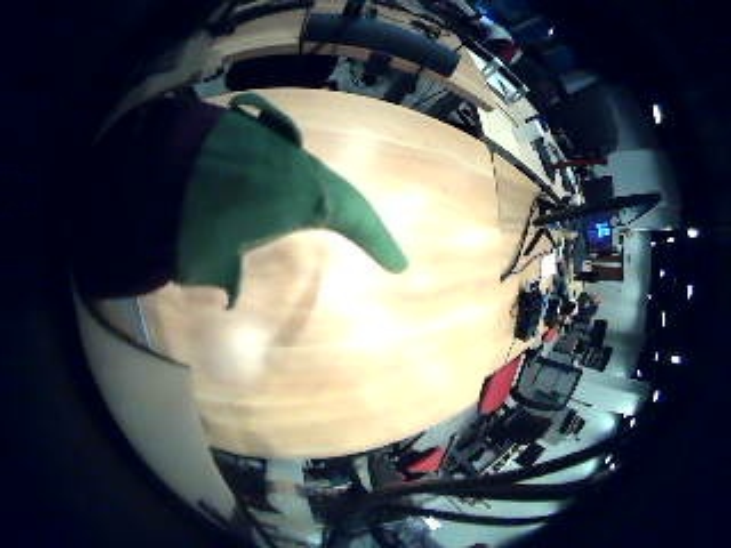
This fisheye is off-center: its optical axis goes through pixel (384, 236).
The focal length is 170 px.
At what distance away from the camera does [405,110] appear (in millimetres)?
283

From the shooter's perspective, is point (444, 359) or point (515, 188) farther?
point (515, 188)

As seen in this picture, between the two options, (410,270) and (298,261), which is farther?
(410,270)

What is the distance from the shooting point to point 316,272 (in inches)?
8.81

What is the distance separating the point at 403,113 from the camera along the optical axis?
28.0 centimetres

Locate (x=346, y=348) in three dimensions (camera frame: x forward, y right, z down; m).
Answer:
(0.235, -0.057, 0.151)

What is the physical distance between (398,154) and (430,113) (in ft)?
3.015

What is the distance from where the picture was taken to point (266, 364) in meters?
0.189

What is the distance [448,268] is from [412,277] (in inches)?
3.23

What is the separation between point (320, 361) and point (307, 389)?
0.062 meters

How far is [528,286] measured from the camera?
46.4 cm

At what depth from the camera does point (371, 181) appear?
0.255m

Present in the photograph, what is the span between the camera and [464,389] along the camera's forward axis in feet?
1.101

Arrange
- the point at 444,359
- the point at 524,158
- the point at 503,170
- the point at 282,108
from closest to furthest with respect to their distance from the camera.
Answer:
the point at 282,108
the point at 444,359
the point at 503,170
the point at 524,158

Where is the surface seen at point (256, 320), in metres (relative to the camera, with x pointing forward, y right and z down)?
(0.190, -0.175, 0.099)

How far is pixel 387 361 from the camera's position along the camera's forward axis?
0.259 meters

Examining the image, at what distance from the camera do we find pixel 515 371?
931 mm

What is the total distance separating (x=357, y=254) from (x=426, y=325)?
17.8 cm

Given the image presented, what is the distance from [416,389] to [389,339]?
0.150 m

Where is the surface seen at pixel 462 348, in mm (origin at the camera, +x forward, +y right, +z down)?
(324, 176, 220)

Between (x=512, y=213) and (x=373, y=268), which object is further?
(x=512, y=213)

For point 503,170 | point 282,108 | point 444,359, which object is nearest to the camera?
point 282,108

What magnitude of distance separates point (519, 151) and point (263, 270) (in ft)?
3.019
